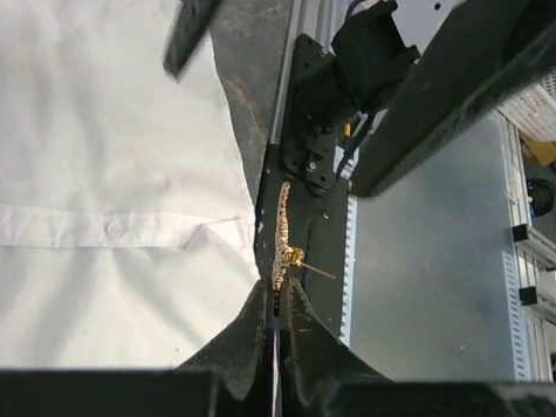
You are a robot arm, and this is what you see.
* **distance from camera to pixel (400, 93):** 12.5cm
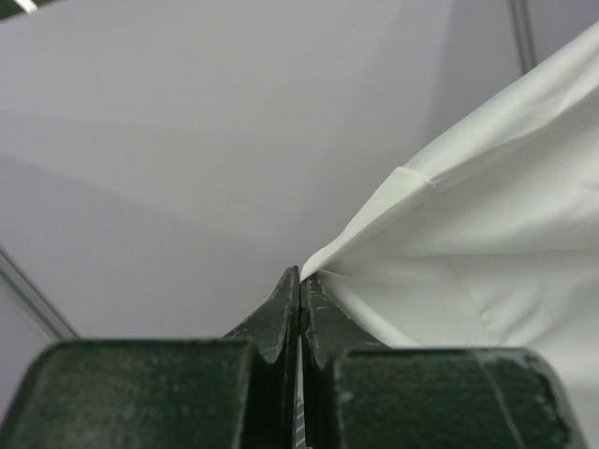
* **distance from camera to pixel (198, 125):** 70.6cm
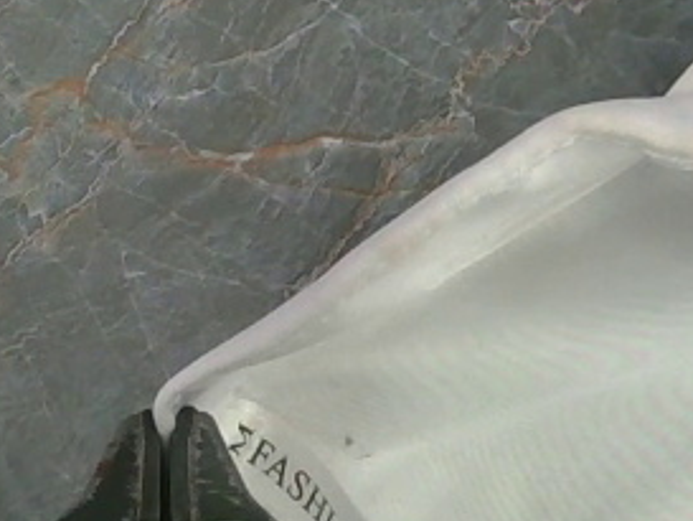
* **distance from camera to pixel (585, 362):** 16.3cm
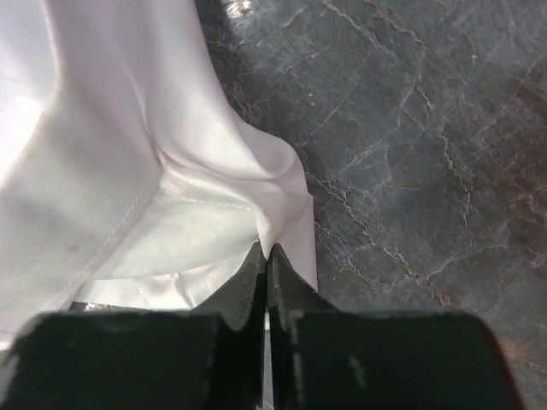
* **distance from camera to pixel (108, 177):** 15.9cm
